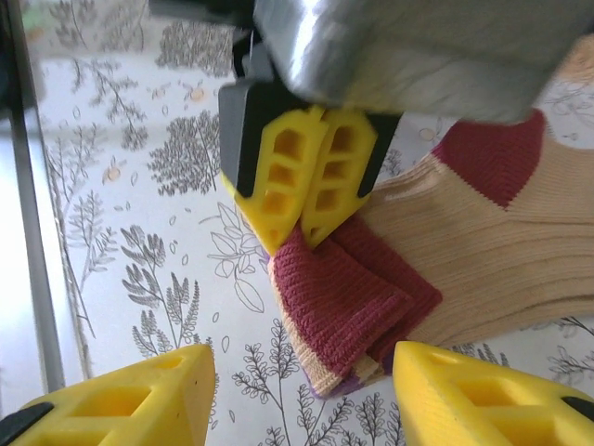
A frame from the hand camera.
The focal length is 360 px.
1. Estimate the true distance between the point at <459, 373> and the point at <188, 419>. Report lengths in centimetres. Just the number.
5.7
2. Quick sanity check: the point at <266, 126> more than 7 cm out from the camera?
yes
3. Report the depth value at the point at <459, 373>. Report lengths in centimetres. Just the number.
7.3
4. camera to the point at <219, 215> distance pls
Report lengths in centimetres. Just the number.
19.2
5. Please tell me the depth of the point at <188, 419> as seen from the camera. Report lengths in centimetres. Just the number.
7.5
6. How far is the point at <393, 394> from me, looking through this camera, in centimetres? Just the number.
14.6
